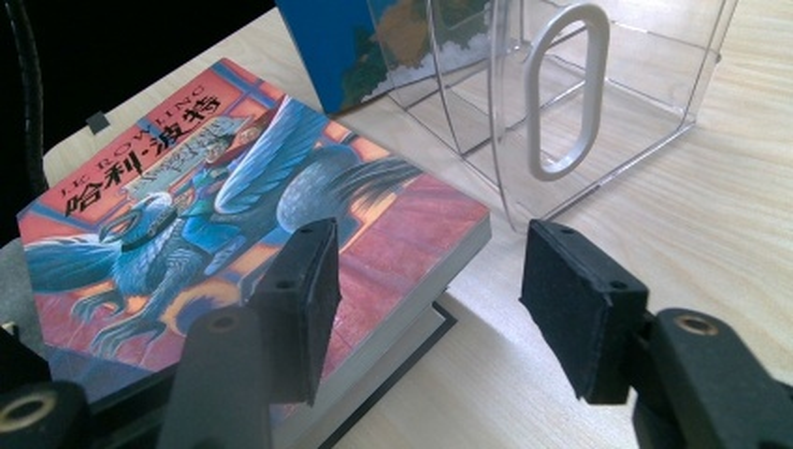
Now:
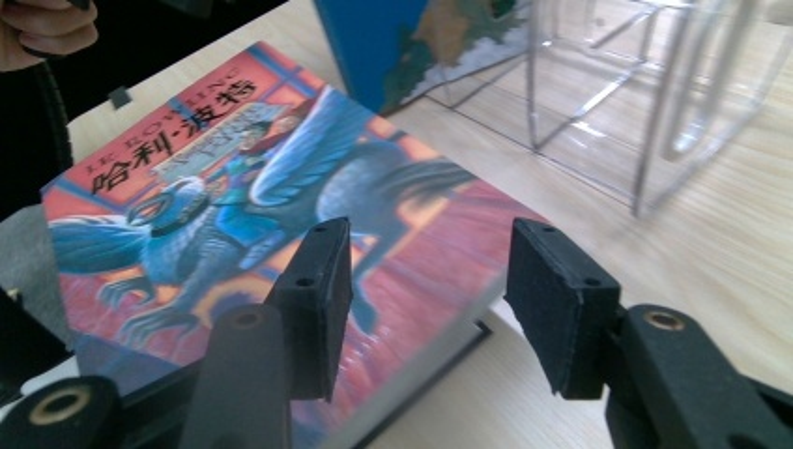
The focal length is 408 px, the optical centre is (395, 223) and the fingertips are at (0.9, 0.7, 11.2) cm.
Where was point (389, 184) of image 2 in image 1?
[343, 184]
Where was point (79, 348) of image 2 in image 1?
[54, 362]
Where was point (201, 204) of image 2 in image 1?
[168, 218]
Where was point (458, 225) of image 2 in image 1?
[405, 218]
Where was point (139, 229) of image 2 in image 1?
[110, 245]
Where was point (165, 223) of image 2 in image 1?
[135, 238]
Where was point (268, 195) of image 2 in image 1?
[231, 204]
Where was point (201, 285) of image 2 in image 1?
[168, 293]
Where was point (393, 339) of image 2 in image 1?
[343, 328]
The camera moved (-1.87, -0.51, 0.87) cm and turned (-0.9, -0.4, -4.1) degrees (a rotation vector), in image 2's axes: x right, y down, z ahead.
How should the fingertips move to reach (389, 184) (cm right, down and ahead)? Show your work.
In image 1: (343, 184)
Lens distortion: small
With the camera's turn undone = (343, 184) rotated by (0.9, 0.4, 4.1) degrees = (349, 174)
Shift in x = 349 − 389 = -40 px
Pixels from centre = 349 − 395 = -46 px
Depth = (focal length × move right − pixels from centre × move ahead) ÷ shift = (408 × (-1.87) − (-46) × 0.87) ÷ (-40) = (-762.96 − (-40.02)) ÷ (-40) = -722.94 ÷ (-40) = 18.1 cm
Right of the camera = (x − centre x) × depth ÷ focal length = (389 − 395) × 18.1 ÷ 408 = -0.3 cm
Down from the camera = (y − centre y) × depth ÷ focal length = (184 − 223) × 18.1 ÷ 408 = -1.7 cm
Offset = (right, down, depth) − fingertips = (-0.3, -1.7, 18.1) − (0.9, 0.7, 11.2) = (-1.2, -2.4, 6.9) cm
Between the fingers? no
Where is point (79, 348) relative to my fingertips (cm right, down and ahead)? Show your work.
In image 1: (54, 362)
Lens distortion: small
With the camera's turn undone = (54, 362) rotated by (0.9, 0.4, 4.1) degrees = (52, 330)
Shift in x = 52 − 79 = -27 px
Pixels from centre = 52 − 395 = -343 px
Depth = (focal length × move right − pixels from centre × move ahead) ÷ shift = (408 × (-1.87) − (-343) × 0.87) ÷ (-27) = (-762.96 − (-298.41)) ÷ (-27) = -464.55 ÷ (-27) = 17.2 cm
Right of the camera ≈ -13.5 cm
Down from the camera ≈ 5.3 cm
Offset = (right, down, depth) − fingertips = (-13.5, 5.3, 17.2) − (0.9, 0.7, 11.2) = (-14.4, 4.6, 6.0) cm
Between the fingers? no
